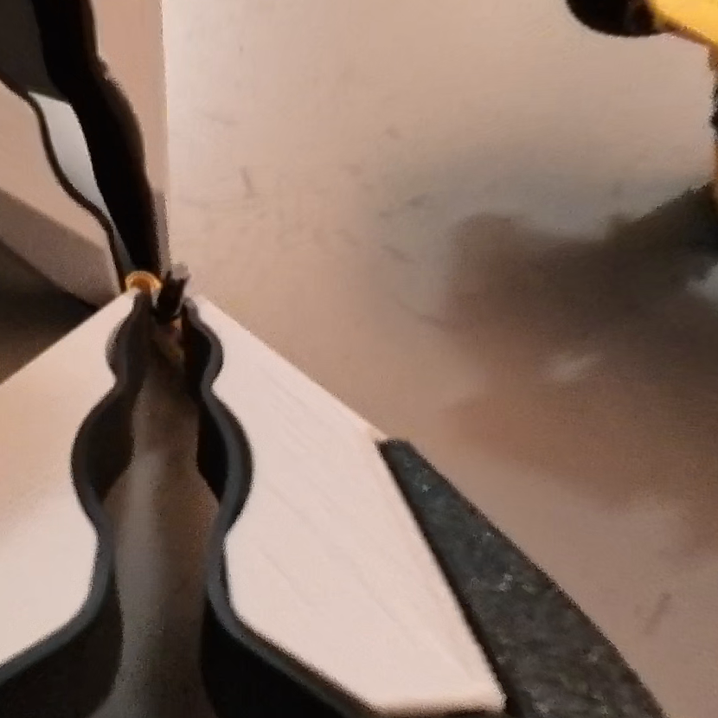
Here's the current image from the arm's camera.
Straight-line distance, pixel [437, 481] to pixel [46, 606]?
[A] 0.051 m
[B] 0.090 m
[A]
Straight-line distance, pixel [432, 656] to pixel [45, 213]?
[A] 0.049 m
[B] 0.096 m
[B]
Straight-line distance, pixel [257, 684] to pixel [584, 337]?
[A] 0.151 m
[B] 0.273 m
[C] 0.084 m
[A]
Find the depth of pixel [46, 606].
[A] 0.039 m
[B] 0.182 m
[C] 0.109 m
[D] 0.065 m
[D]
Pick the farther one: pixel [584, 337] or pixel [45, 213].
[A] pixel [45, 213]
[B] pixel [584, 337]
[B]
